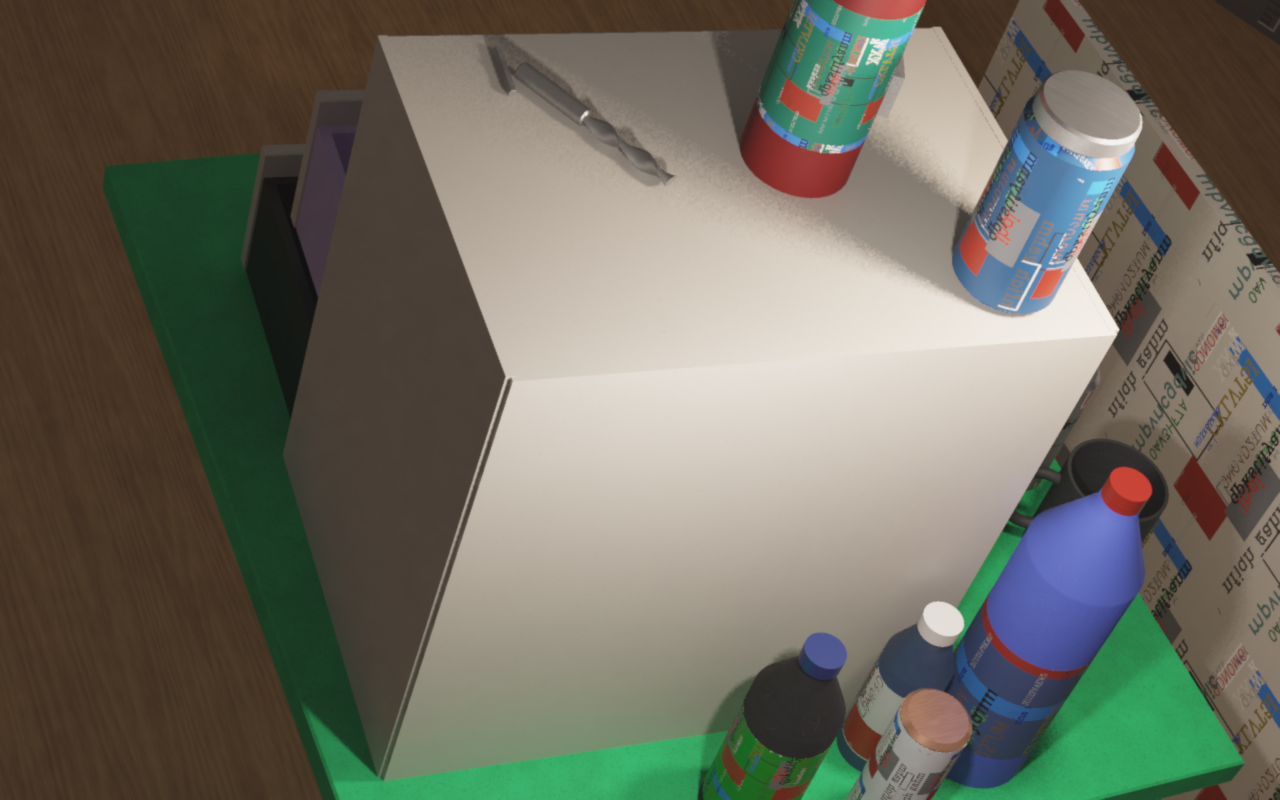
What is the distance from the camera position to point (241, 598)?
109.10 inches

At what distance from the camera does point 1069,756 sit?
1.83 meters

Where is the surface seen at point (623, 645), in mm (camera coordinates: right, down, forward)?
(-11, 168, 1617)

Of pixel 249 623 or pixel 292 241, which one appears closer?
pixel 292 241

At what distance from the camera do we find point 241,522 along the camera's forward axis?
1.77m

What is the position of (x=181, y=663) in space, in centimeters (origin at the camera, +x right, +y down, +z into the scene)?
(-52.3, 30.1, 269.0)

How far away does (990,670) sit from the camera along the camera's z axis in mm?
1699

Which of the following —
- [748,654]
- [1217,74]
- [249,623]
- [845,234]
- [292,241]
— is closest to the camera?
[845,234]

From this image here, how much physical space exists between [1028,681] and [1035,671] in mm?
13

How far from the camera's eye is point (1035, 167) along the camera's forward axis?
141.9cm

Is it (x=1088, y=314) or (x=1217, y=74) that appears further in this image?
(x=1217, y=74)

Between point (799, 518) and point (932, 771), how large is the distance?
0.22 meters

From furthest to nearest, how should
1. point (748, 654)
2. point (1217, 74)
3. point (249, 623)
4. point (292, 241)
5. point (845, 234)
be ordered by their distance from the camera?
point (1217, 74)
point (249, 623)
point (292, 241)
point (748, 654)
point (845, 234)

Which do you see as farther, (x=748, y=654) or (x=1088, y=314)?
(x=748, y=654)

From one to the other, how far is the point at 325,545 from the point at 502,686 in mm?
207

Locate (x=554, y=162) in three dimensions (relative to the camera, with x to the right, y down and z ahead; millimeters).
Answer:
(-54, -150, 1488)

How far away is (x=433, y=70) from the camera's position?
4.980 ft

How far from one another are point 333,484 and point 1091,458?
2.095 feet

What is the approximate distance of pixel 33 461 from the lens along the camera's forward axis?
9.274ft

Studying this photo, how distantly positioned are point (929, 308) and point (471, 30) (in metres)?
2.20

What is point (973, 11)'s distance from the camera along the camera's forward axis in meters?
3.95

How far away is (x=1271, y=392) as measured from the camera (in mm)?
2053

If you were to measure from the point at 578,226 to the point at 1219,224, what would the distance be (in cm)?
83.9
